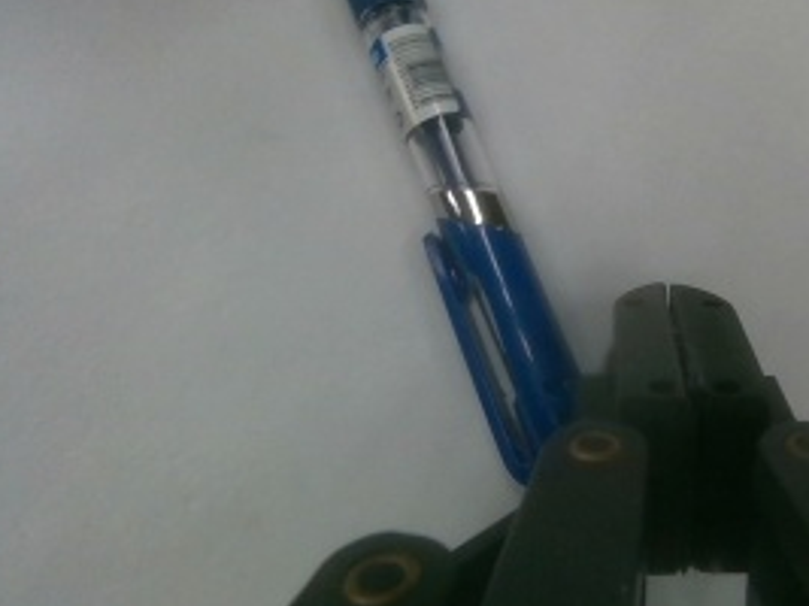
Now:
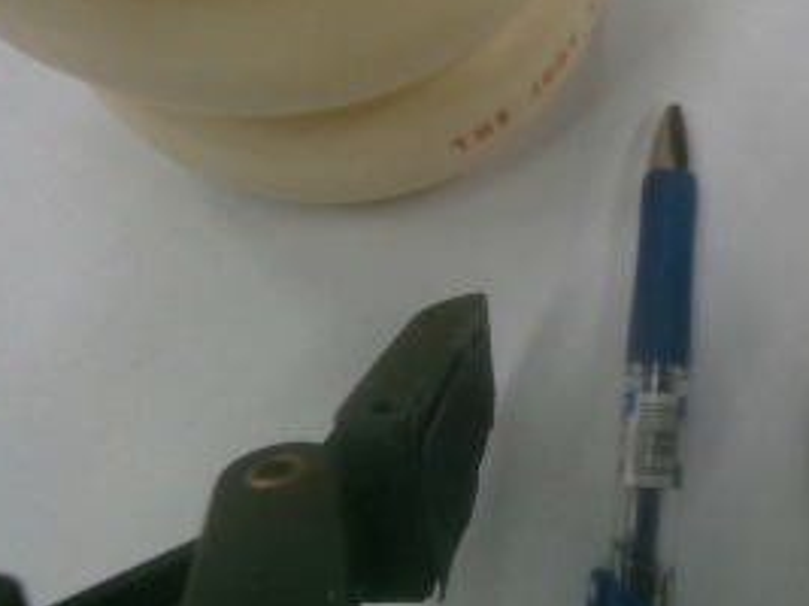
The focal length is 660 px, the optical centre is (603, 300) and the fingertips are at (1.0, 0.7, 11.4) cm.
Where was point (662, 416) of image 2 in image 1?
[418, 47]
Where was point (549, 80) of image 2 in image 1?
out of view
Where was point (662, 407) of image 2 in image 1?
[413, 38]
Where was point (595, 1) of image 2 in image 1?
out of view
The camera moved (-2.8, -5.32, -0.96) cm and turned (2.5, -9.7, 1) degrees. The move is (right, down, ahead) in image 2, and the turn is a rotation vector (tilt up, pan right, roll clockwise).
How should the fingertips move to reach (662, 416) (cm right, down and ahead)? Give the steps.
Same point in image 1: (418, 47)
Lens distortion: small
Without the rotation = (418, 47) rotated by (-2.5, 9.7, -1) degrees = (532, 89)
Disparity in y = 89 − 416 = -327 px
Pixels from centre = 89 − 300 = -211 px
Depth = (focal length × move down − pixels from centre × move ahead) ÷ disparity = (660 × (-5.32) − (-211) × (-0.96)) ÷ (-327) = (-3511.2 − 202.56) ÷ (-327) = -3713.76 ÷ (-327) = 11.4 cm
Right of the camera = (x − centre x) × depth ÷ focal length = (662 − 603) × 11.4 ÷ 660 = 1.0 cm
Down from the camera = (y − centre y) × depth ÷ focal length = (416 − 300) × 11.4 ÷ 660 = 2.0 cm
Offset = (right, down, depth) − fingertips = (1.0, 2.0, 11.4) − (1.0, 0.7, 11.4) = (0.0, 1.3, 0.0) cm
Is that point where the fingertips would close? maybe
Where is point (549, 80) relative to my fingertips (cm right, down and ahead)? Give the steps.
Same point in image 1: out of view, so can't triangulate
Estimated depth ≈ 12.3 cm
Right of the camera = (x − centre x) × depth ÷ focal length = (549 − 603) × 12.3 ÷ 660 = -1.0 cm
Down from the camera = (y − centre y) × depth ÷ focal length = (80 − 300) × 12.3 ÷ 660 = -4.1 cm
Offset = (right, down, depth) − fingertips = (-1.0, -4.1, 12.3) − (1.0, 0.7, 11.4) = (-2.0, -4.8, 0.9) cm
Is that point where the fingertips would close? no
